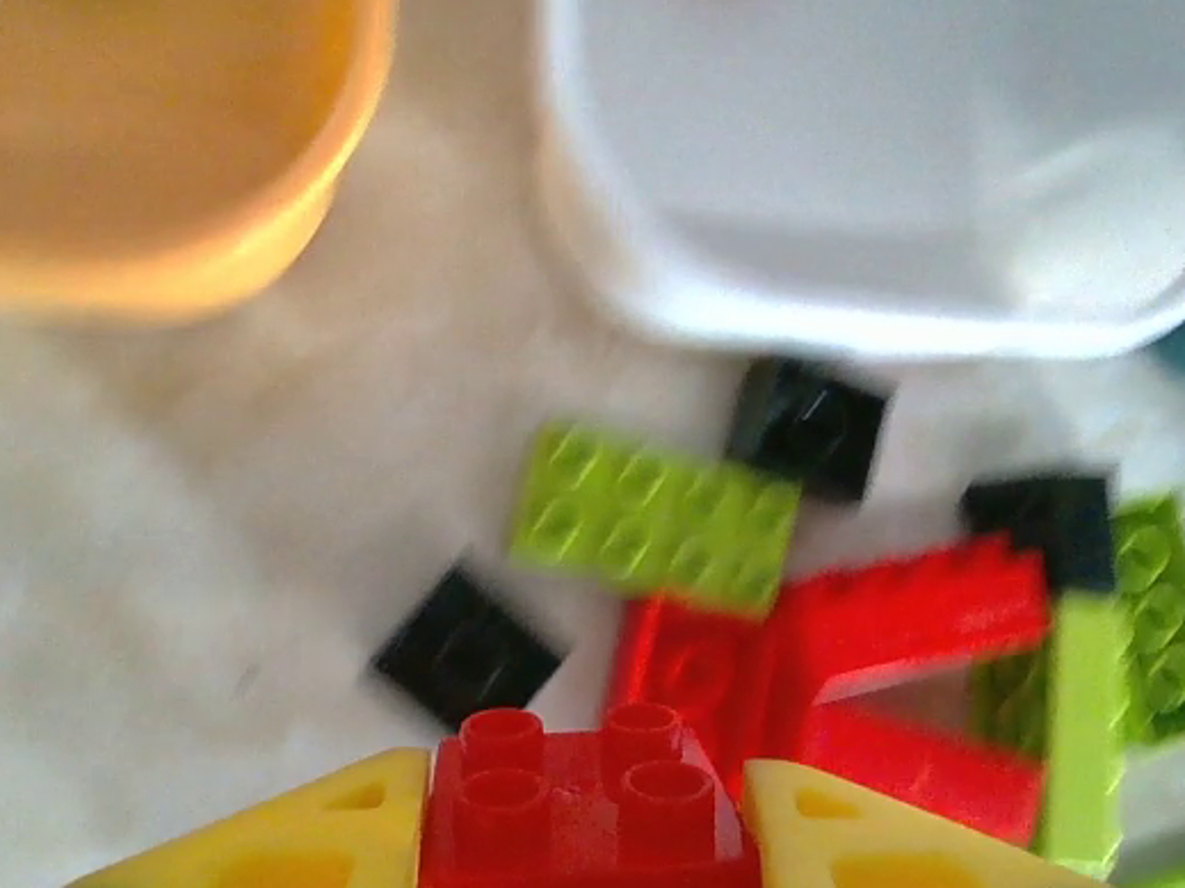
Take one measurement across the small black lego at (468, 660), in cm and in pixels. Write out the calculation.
True size ≈ 2.7 cm
Edges: (425, 709), (512, 610)
Apparent size = √((512 − 425)² + (709 − 610)²) = 132 px
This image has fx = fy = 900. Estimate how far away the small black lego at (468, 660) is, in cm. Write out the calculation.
Distance = focal length × true size ÷ apparent size = 900 × 2.7 ÷ 132 = 18.4 cm
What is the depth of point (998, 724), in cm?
22.7
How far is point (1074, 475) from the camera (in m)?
0.218
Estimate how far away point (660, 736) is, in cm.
9.4
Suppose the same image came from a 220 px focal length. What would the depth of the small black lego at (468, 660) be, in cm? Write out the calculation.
Distance = focal length × true size ÷ apparent size = 220 × 2.7 ÷ 132 = 4.5 cm
